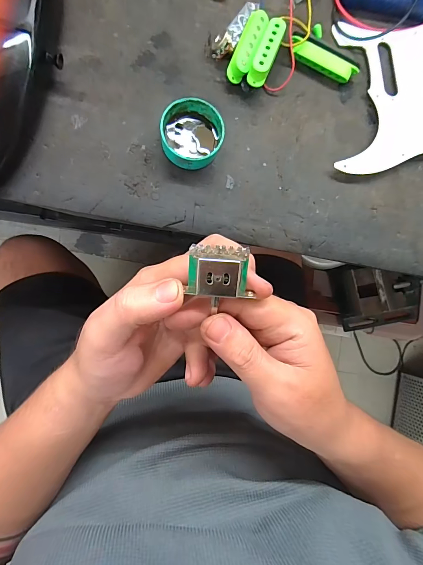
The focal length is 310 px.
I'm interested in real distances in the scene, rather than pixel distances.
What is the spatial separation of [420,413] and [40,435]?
1.204 metres

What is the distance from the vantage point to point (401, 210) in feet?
1.140

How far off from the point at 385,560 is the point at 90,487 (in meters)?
0.237

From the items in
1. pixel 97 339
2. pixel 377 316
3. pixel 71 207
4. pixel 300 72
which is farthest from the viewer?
pixel 377 316

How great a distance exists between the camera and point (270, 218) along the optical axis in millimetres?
327

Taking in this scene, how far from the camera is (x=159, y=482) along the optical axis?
28.1 cm

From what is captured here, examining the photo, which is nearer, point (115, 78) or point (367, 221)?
point (115, 78)

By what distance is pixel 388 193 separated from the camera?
1.139 feet

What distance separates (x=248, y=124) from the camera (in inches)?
12.90

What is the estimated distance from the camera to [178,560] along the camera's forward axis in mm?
219

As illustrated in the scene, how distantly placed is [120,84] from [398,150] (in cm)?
30.5

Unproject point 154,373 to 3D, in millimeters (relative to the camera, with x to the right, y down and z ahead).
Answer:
(-47, 75, 257)

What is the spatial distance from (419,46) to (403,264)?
25.7 cm

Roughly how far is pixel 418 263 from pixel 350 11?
299mm

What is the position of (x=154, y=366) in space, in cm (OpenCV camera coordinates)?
(-4.6, 6.9, 25.5)

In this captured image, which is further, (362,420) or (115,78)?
(115,78)

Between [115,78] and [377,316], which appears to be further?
[377,316]

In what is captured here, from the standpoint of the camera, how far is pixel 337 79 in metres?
0.339

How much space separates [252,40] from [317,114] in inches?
4.00

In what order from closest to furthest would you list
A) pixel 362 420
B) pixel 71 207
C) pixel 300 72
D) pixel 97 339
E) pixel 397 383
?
pixel 97 339 → pixel 362 420 → pixel 71 207 → pixel 300 72 → pixel 397 383

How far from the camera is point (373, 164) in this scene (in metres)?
0.333

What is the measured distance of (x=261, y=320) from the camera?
0.653ft

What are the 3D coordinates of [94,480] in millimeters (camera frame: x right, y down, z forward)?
(-108, 181, 288)
